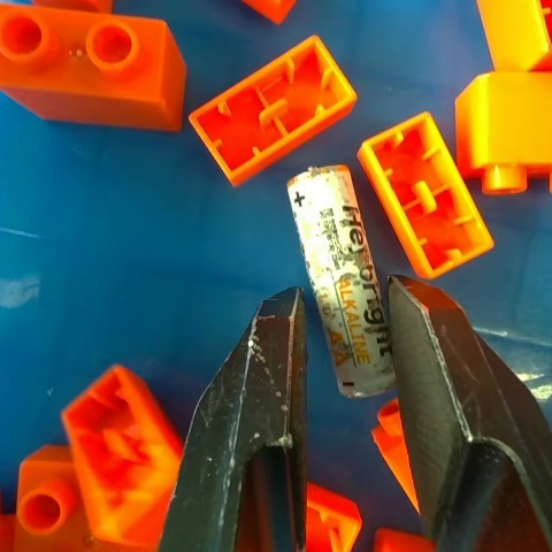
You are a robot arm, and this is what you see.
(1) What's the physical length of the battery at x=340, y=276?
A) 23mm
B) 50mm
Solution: B
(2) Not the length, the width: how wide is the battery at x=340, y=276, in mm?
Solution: 14mm
